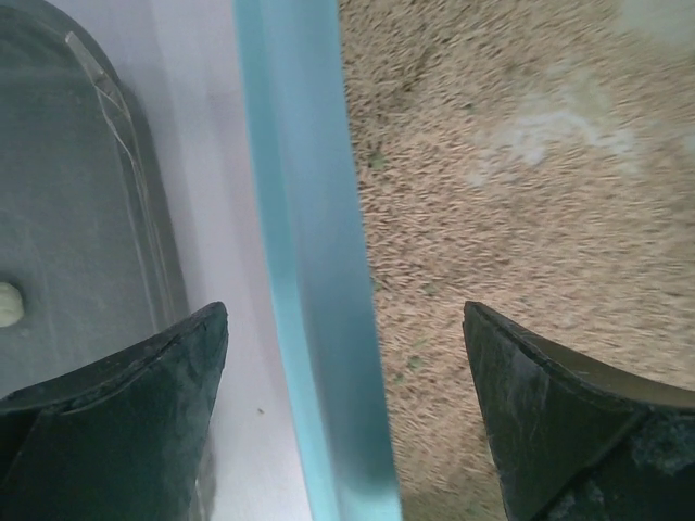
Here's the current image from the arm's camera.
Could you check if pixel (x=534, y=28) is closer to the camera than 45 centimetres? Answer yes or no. yes
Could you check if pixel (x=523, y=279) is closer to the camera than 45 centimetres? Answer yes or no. yes
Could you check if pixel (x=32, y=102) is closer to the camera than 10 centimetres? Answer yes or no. no
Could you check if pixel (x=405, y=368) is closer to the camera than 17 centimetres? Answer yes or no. no
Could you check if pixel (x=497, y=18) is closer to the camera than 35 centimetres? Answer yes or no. yes
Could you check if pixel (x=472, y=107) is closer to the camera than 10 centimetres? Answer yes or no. no
